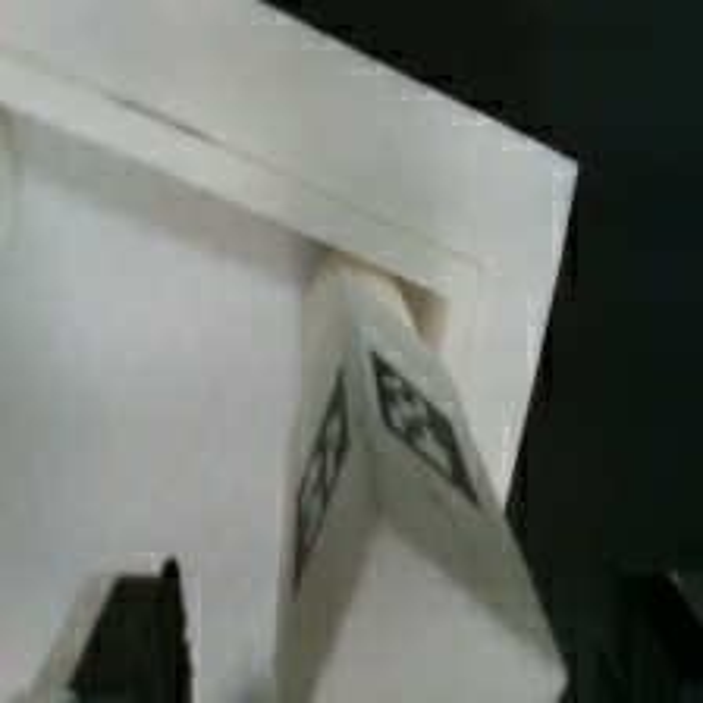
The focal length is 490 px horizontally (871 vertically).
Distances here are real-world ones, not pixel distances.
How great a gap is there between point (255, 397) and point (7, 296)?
0.071 metres

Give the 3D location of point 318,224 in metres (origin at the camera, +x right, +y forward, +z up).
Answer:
(-0.009, 0.121, 0.017)

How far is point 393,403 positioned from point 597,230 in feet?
0.347

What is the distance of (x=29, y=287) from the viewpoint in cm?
14.0

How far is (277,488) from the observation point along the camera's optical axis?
16.1cm

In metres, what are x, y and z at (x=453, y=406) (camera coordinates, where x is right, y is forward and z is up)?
(0.021, 0.109, -0.007)

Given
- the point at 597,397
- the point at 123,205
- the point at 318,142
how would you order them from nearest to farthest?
1. the point at 318,142
2. the point at 123,205
3. the point at 597,397

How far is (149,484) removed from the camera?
0.511 ft

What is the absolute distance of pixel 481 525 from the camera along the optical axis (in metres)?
0.078

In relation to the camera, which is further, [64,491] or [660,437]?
[660,437]

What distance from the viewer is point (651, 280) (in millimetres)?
166

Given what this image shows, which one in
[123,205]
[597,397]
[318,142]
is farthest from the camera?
[597,397]

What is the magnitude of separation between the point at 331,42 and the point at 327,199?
0.066 feet

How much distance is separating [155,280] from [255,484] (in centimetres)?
4.7

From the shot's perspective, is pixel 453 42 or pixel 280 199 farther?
pixel 453 42

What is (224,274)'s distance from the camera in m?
0.146

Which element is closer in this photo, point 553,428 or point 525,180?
point 525,180

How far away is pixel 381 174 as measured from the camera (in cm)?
12.0

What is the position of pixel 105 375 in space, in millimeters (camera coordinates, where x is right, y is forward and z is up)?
(-75, 148, -5)

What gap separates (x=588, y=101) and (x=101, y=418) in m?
0.157

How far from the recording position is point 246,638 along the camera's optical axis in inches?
6.69

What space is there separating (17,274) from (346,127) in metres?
0.097

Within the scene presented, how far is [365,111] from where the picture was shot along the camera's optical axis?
0.117m
